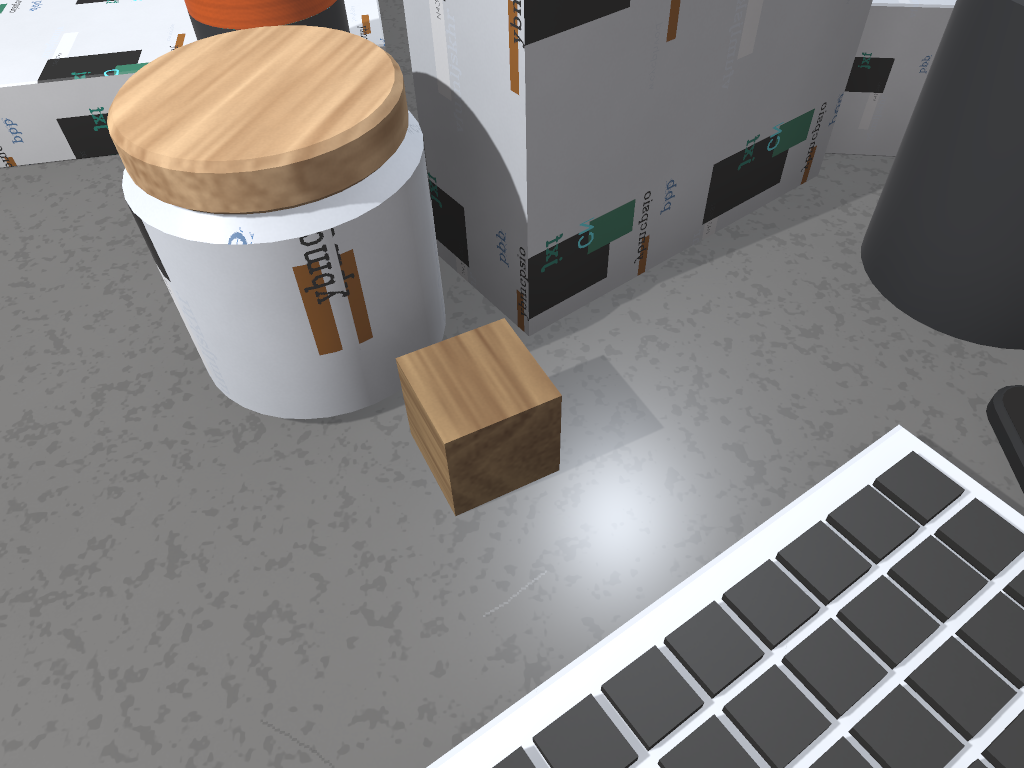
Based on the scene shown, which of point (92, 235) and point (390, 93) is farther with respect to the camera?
point (92, 235)

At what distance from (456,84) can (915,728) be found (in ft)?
0.666

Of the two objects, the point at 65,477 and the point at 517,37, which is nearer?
the point at 517,37

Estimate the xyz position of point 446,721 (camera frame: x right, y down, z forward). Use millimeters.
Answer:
(-16, 81, 183)

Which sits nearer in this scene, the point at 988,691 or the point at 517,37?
the point at 988,691

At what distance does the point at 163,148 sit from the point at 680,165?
16.4cm

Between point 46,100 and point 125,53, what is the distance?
0.040m

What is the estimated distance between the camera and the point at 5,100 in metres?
0.330

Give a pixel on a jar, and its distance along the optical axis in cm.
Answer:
(286,213), 18.9 cm

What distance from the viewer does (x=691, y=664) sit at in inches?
6.82

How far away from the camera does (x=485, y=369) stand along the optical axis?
21.2 cm

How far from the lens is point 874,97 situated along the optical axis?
31.9 centimetres

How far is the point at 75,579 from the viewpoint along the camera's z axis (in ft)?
0.691

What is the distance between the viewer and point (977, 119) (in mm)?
222

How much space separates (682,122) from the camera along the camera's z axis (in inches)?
9.82

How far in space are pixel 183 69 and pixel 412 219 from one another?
7.4 cm

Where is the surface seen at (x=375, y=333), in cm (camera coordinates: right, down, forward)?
(-4.0, -1.5, 22.3)

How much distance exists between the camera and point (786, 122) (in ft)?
0.946
